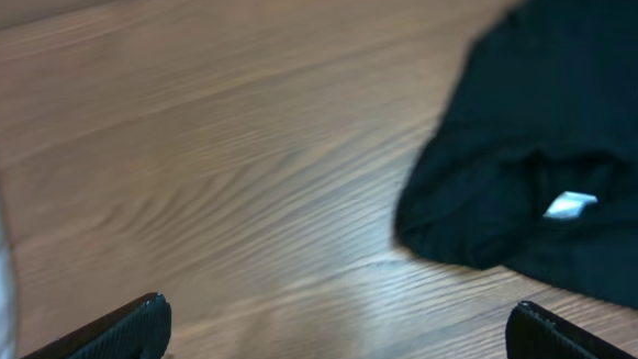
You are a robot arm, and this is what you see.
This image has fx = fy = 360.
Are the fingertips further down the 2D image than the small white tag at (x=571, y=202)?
Yes
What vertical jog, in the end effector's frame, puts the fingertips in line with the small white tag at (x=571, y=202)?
7.8 cm down
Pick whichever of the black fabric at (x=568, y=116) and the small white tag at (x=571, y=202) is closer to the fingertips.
The small white tag
